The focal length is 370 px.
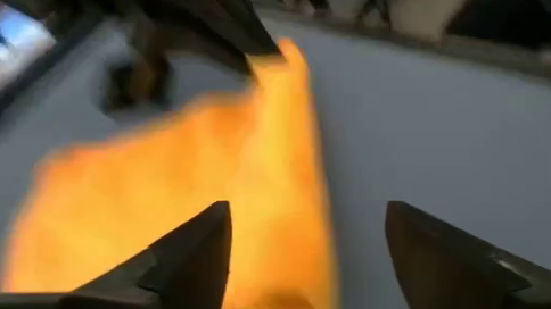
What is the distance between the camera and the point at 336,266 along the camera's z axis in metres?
0.181

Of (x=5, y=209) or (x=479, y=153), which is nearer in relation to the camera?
(x=479, y=153)

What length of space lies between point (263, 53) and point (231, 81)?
7.7 centimetres

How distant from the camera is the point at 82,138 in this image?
0.326m

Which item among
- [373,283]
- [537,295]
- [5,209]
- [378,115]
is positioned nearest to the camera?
[537,295]

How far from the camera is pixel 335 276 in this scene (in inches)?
7.00

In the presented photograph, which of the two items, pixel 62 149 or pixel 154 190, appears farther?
pixel 62 149

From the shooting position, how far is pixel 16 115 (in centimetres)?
40.2

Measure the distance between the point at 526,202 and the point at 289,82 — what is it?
0.132 m

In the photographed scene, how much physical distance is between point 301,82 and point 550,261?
14.7 cm

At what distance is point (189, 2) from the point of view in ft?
0.703

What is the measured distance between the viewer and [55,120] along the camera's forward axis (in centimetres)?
36.1

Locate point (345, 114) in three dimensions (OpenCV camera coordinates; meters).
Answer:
(0.045, -0.026, 0.238)

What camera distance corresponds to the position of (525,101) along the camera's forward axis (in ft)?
0.640

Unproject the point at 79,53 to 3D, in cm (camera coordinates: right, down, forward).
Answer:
(-23.3, -12.0, 43.5)

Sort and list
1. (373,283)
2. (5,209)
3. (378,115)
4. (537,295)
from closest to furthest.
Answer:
(537,295) < (373,283) < (378,115) < (5,209)

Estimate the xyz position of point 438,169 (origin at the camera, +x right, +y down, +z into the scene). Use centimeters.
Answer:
(8.5, 0.8, 19.1)

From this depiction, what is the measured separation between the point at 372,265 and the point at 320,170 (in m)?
0.065

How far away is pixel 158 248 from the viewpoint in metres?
0.075

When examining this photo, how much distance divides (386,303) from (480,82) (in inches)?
5.46

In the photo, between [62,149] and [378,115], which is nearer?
[378,115]

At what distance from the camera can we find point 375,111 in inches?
9.03

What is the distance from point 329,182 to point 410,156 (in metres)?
0.047
